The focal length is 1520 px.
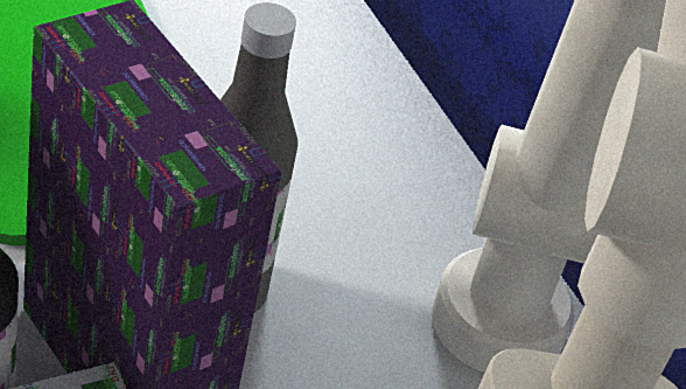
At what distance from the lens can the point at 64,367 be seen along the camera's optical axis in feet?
3.139

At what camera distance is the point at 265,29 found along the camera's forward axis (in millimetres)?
864

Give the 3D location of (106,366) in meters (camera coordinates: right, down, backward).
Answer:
(-0.135, 0.098, -0.873)

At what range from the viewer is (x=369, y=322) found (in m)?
1.030

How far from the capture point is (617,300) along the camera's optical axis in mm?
584

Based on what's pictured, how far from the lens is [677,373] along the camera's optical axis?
1.103 m

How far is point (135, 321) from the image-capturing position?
0.837 m

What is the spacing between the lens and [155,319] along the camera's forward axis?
813 millimetres

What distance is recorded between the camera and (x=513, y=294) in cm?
98.4

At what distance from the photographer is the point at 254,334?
3.299 feet
